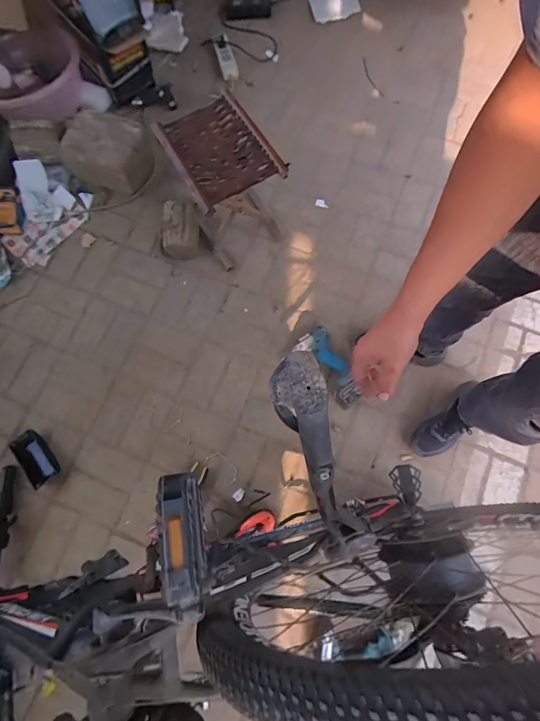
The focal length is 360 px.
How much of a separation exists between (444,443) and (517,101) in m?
0.808

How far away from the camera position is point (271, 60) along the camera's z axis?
1.281 m

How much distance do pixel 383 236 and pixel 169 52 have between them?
3.232ft

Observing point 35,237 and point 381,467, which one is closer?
point 381,467

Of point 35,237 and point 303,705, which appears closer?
point 303,705

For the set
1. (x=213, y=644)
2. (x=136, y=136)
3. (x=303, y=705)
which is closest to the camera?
(x=303, y=705)

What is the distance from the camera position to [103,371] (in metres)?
1.075

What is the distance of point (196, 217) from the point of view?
42.46 inches

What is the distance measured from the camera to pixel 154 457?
1022 mm

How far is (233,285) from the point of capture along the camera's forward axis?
1.126 metres

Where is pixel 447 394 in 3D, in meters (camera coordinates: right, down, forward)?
(0.507, 0.096, 1.032)

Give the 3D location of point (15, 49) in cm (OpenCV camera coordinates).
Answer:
(-85.8, -104.8, 121.8)

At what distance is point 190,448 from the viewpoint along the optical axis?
3.370 ft

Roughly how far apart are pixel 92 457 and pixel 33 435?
0.178 m

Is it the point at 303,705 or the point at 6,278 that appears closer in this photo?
the point at 303,705

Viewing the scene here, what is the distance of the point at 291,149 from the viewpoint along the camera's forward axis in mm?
1219

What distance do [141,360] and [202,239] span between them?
1.385 ft

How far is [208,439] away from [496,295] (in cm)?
77.7

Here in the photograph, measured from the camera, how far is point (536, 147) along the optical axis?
1.059ft

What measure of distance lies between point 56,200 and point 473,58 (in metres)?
1.515

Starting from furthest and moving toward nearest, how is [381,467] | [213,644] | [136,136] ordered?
[136,136], [381,467], [213,644]

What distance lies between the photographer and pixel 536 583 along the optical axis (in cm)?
44.2

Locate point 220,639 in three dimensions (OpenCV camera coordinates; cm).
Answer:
(-5.1, 28.7, 37.1)
